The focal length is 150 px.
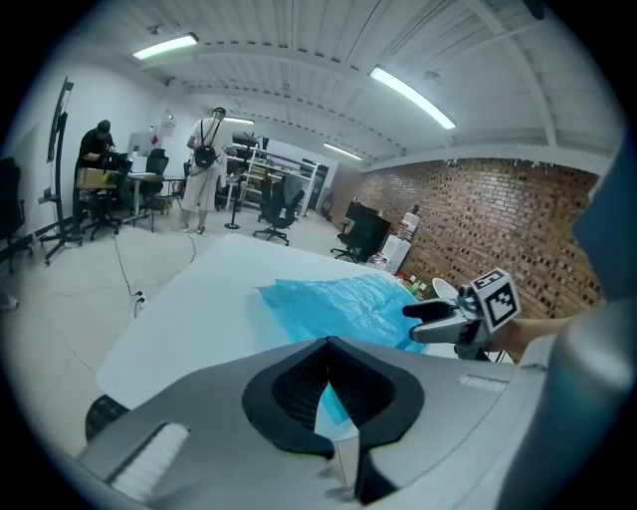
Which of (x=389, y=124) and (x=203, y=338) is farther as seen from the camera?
(x=389, y=124)

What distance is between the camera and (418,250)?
212.1 cm

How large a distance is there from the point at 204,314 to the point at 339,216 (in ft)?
16.67

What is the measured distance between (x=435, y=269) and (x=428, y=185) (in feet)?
4.71

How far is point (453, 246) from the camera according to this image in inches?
62.07

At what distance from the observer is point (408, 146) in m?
2.63

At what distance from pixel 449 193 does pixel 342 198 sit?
349.7 cm

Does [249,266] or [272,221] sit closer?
[249,266]

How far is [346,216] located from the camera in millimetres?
3742

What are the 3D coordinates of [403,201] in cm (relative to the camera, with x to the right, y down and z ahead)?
(157.4, -109.2, 264.7)

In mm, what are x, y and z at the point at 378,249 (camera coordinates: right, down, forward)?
(1140, -162, 2979)

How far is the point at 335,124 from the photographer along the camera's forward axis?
2.60 metres

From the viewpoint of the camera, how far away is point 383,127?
235.0cm

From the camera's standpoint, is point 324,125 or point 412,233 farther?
point 324,125

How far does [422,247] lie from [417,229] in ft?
1.14

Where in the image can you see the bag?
(338,304)

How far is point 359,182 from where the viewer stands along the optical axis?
459.6 cm

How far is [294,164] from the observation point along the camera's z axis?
4.23 meters
